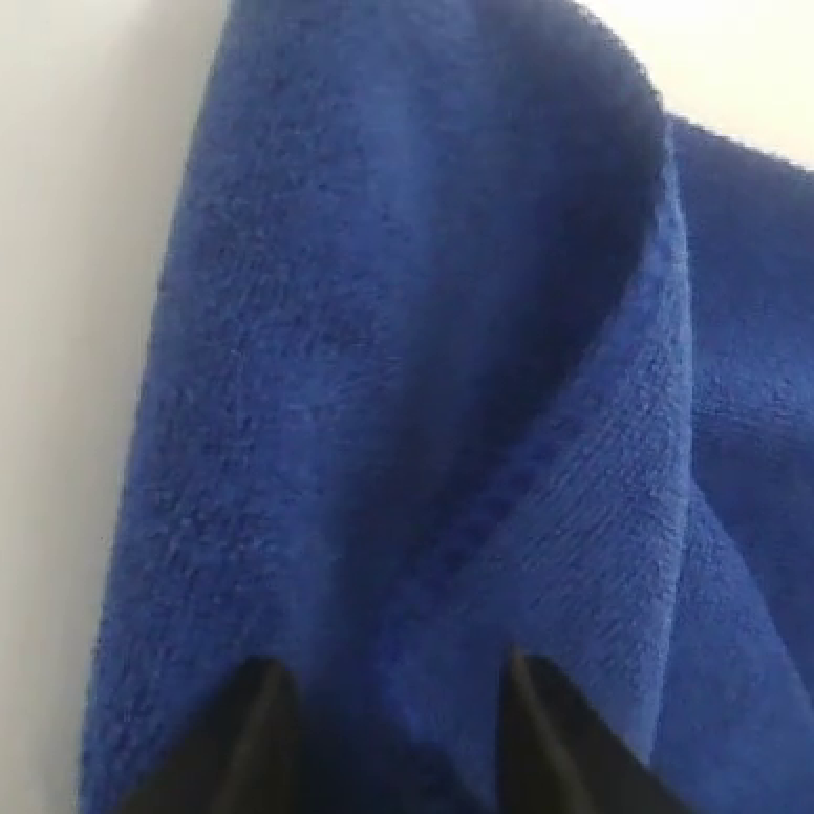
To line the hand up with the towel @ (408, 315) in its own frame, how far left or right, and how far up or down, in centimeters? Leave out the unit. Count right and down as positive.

(0.2, -4.3)

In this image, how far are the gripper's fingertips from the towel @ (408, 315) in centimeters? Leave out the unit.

5.1

